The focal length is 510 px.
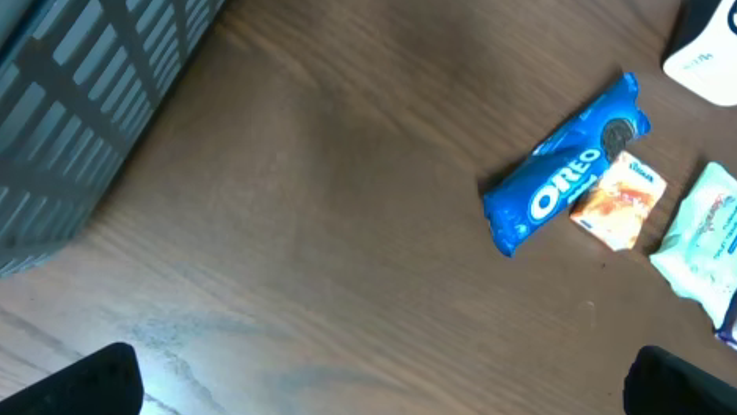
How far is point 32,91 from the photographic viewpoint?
0.534 feet

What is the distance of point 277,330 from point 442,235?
14.9 cm

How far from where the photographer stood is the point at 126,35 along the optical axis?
8.33 inches

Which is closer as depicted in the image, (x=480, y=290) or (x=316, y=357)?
(x=316, y=357)

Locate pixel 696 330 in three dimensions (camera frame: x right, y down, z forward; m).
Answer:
(0.300, 0.113, 0.458)

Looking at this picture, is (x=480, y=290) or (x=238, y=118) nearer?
(x=238, y=118)

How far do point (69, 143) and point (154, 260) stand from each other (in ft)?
0.546

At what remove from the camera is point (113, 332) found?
0.361 metres

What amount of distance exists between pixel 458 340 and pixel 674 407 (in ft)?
1.115

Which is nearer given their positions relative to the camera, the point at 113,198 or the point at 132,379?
the point at 132,379

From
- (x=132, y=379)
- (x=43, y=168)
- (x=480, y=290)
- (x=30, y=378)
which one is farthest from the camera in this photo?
(x=480, y=290)

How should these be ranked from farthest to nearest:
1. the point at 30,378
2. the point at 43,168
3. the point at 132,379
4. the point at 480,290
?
the point at 480,290 → the point at 30,378 → the point at 43,168 → the point at 132,379

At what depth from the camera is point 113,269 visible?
0.365 meters

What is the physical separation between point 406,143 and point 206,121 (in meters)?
0.157

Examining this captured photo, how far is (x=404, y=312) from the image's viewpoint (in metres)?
0.404

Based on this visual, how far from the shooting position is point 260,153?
39.3 cm

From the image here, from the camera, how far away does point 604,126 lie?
1.389 ft

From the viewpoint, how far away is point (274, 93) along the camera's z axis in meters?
0.400

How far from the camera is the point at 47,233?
10.77 inches

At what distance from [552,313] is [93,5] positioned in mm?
392

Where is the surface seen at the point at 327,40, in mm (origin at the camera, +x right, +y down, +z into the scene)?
(-33, -136, 413)

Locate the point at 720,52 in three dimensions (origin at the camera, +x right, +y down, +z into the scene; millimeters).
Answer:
(306, -134, 428)

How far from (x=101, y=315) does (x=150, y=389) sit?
0.203 ft
